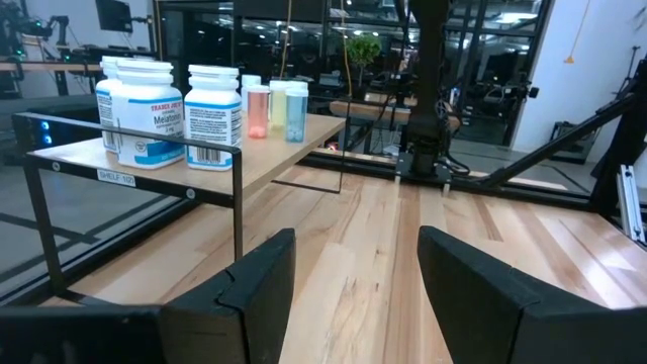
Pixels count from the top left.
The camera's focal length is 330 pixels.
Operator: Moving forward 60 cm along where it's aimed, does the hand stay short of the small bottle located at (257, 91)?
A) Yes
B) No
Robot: B)
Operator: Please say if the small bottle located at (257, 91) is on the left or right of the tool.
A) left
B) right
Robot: A)
